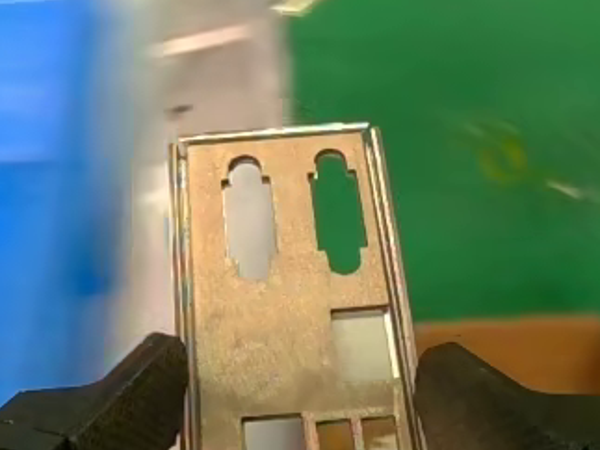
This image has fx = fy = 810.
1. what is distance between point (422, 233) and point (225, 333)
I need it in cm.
42.7 cm
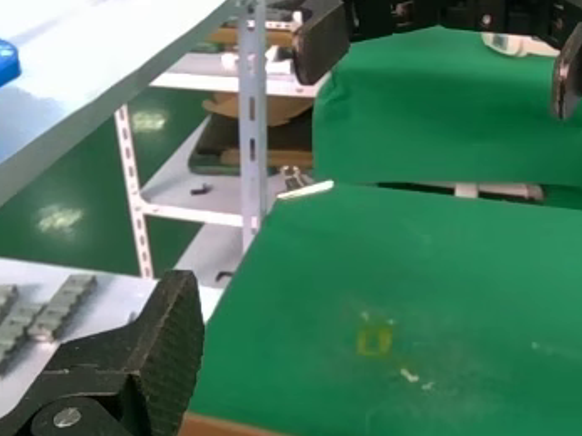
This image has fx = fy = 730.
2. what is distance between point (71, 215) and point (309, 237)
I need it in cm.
169.9 cm
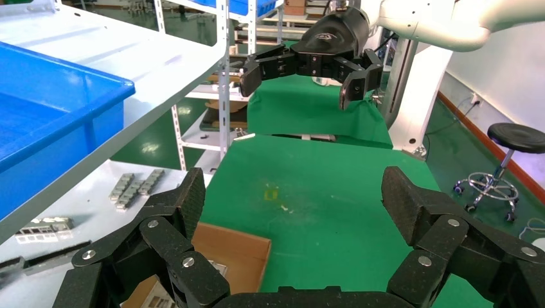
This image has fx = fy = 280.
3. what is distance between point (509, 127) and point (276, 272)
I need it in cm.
206.0 cm
